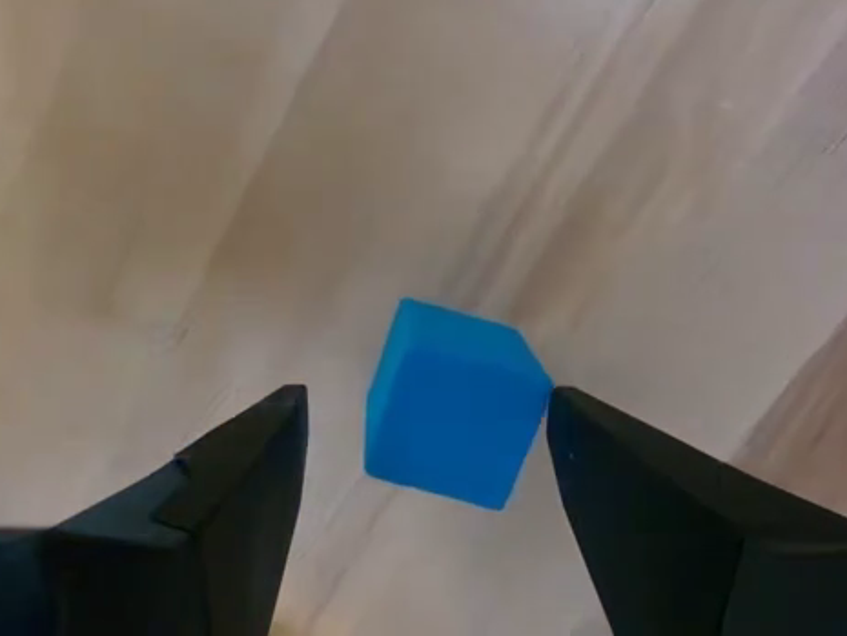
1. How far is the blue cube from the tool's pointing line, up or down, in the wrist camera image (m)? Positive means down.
-0.003
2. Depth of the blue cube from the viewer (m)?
0.109
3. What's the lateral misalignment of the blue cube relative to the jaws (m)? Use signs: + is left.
-0.003
